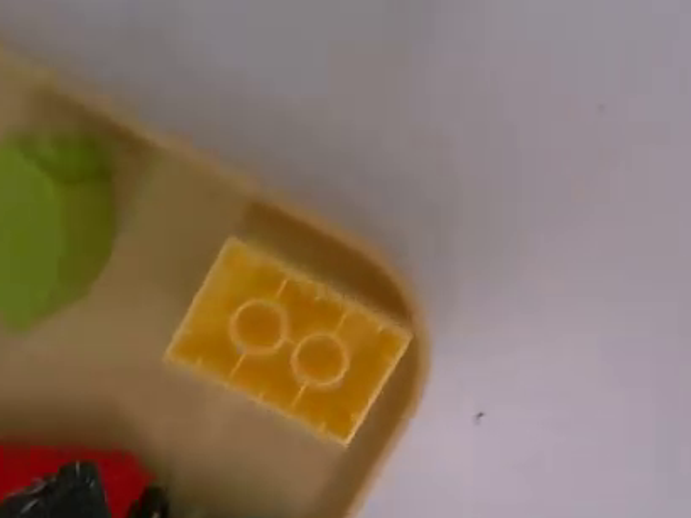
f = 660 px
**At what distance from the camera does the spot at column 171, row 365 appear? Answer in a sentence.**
The picture puts the spot at column 171, row 365 at a depth of 182 mm.

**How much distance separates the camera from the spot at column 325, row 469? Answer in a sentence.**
From where the picture was taken, the spot at column 325, row 469 is about 185 mm away.

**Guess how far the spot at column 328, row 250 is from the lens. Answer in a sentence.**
The depth of the spot at column 328, row 250 is 173 mm.

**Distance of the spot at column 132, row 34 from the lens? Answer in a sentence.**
The spot at column 132, row 34 is at a depth of 171 mm.

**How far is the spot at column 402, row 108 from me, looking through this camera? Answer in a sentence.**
From where the picture was taken, the spot at column 402, row 108 is about 172 mm away.

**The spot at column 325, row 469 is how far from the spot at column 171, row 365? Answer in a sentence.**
The vector from the spot at column 171, row 365 to the spot at column 325, row 469 has a length of 51 mm.

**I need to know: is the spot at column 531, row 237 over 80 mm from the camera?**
Yes

